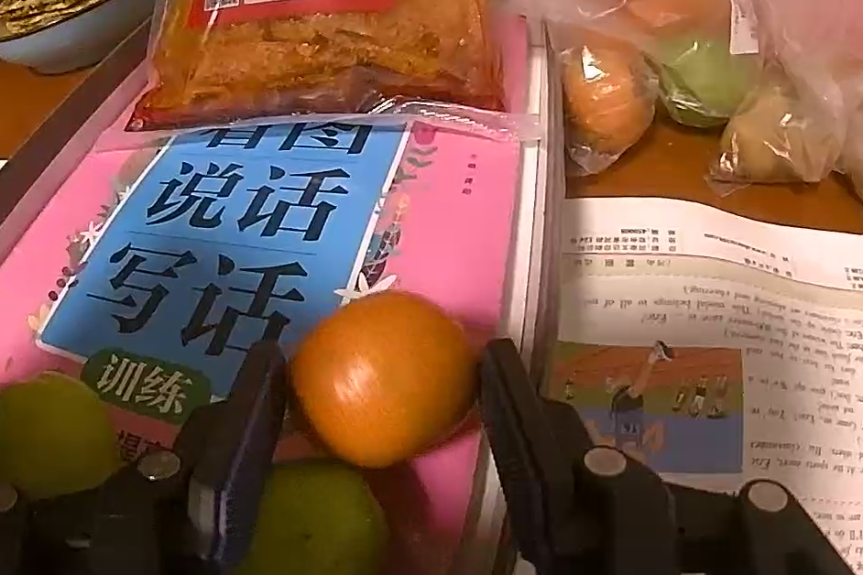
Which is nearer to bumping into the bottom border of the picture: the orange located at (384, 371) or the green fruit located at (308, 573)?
the green fruit
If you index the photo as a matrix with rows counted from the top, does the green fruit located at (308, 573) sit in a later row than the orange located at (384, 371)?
yes
